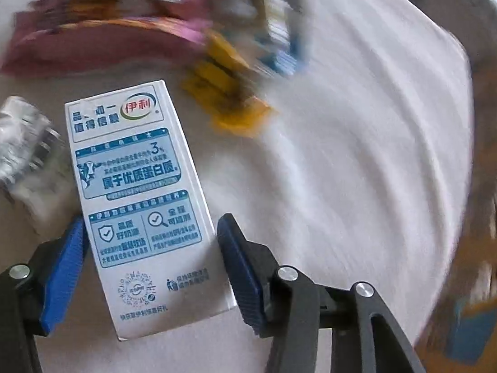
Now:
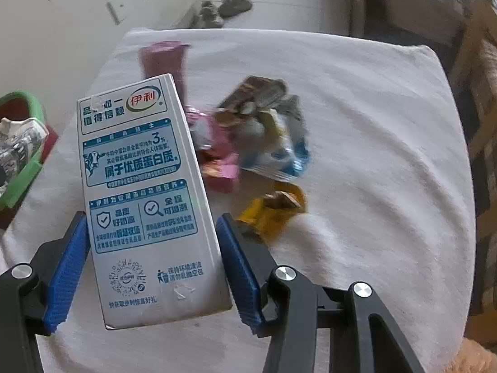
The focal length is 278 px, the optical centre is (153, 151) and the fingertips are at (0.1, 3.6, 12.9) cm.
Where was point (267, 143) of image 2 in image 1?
[252, 26]
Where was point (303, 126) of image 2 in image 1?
[303, 22]
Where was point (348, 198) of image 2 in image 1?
[336, 138]
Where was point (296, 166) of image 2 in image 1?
[280, 63]
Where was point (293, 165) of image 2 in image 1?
[275, 60]
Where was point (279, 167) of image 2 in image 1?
[259, 55]
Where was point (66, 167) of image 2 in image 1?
[4, 8]
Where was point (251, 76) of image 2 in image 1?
out of view
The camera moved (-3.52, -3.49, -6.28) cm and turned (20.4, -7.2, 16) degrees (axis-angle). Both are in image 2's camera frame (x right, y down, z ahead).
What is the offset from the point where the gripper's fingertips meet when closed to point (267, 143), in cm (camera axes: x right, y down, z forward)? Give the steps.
Match in image 1: (252, 26)
Lens distortion: too large to triangulate
Depth by eye ≈ 23.9 cm
Right of the camera ≈ 10.4 cm
Down from the camera ≈ -0.7 cm
Offset = (right, down, depth) - fingertips = (10.4, -0.7, 23.9) - (0.1, 3.6, 12.9) = (10.3, -4.3, 11.0) cm
Between the fingers? no
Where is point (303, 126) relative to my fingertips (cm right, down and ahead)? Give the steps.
Match in image 1: (303, 22)
Lens distortion: too large to triangulate
Depth by eye ≈ 22.5 cm
Right of the camera ≈ 13.6 cm
Down from the camera ≈ -2.3 cm
Offset = (right, down, depth) - fingertips = (13.6, -2.3, 22.5) - (0.1, 3.6, 12.9) = (13.5, -5.9, 9.6) cm
Between the fingers? no
